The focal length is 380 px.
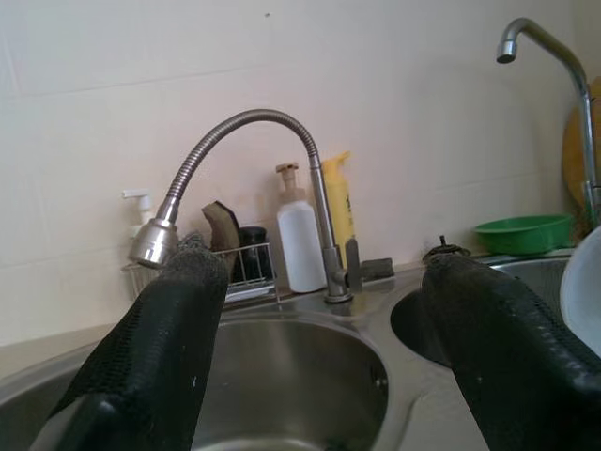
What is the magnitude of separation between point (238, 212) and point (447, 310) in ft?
1.710

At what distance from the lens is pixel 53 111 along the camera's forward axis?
21.58 inches

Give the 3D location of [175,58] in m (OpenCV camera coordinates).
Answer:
(-0.191, -0.250, 0.572)

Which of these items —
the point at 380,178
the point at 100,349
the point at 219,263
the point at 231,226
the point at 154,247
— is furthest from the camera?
the point at 380,178

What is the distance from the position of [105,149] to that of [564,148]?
2.604ft

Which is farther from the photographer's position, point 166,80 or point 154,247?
point 166,80

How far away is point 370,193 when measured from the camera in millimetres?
619

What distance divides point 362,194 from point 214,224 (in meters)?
0.242

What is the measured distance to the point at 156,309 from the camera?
0.219 ft

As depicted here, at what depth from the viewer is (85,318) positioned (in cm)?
56.2

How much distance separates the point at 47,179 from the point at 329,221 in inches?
16.10

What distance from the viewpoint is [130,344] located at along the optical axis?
60 mm

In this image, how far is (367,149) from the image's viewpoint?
24.27 inches

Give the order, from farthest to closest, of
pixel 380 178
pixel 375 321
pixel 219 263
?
pixel 380 178 → pixel 375 321 → pixel 219 263

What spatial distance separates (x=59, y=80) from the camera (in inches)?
21.61

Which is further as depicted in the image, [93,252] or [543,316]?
[93,252]

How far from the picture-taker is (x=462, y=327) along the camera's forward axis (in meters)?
0.081

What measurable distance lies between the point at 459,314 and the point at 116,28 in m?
0.645

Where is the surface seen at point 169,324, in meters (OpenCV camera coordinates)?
(-0.022, 0.017, 0.065)

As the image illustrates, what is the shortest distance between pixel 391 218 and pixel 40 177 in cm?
53.0

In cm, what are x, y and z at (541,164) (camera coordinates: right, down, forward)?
(44.9, -11.4, 71.2)

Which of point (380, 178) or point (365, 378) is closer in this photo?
point (365, 378)

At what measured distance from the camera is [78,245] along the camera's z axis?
1.826 feet
